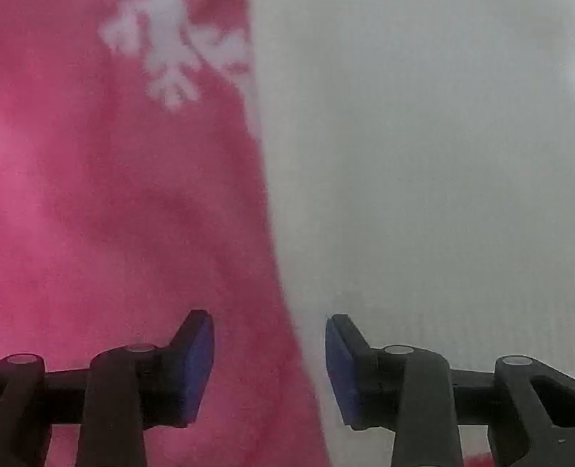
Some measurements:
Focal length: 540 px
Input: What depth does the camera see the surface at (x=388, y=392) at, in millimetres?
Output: 100 mm
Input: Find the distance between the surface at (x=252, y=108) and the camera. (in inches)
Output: 7.8 in
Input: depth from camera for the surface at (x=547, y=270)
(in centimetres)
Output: 20.2 cm
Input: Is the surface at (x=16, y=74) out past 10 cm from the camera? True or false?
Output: true
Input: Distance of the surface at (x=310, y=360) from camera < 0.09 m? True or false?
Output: false
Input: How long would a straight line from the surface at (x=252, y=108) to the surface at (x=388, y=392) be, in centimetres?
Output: 12.9 cm
